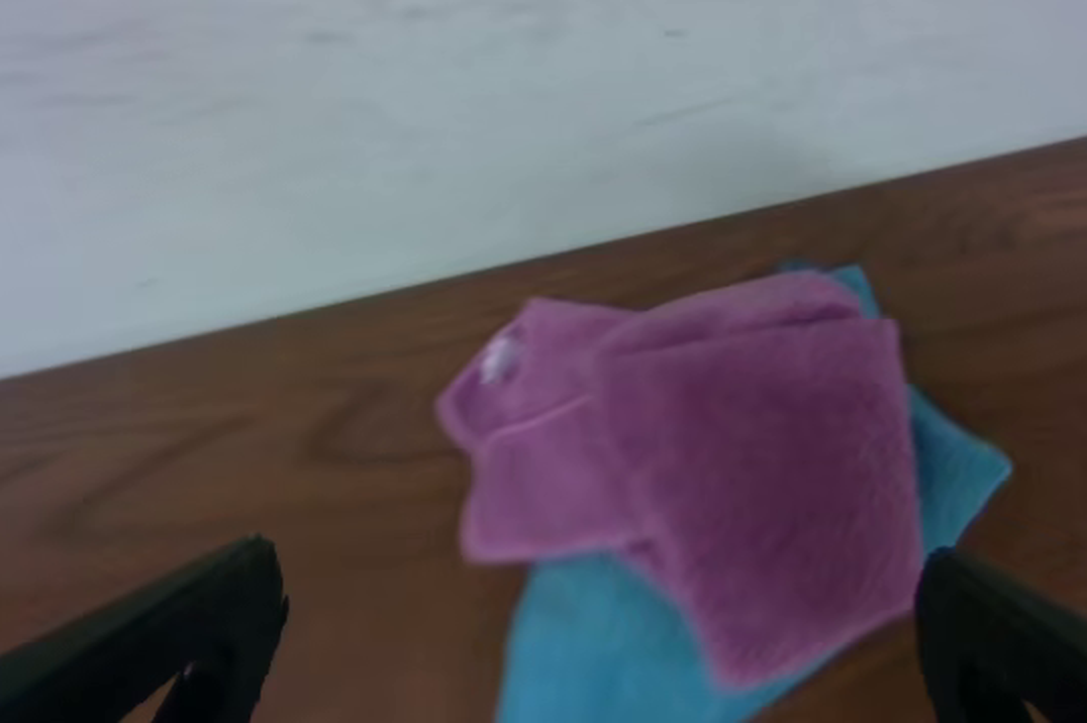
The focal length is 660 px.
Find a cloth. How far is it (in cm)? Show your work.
Position in the image: (728, 417)
Opposite edges: (467, 516), (912, 463)
Apparent size = sqrt((912 - 467)^2 + (516 - 463)^2) = 448 px
Physical size ≈ 18.3 cm
Distance = focal length * physical size / apparent size = 660 * 18.3 / 448 = 27.0 cm
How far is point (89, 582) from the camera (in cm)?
31.0
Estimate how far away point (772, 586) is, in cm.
23.0
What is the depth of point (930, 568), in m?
0.092
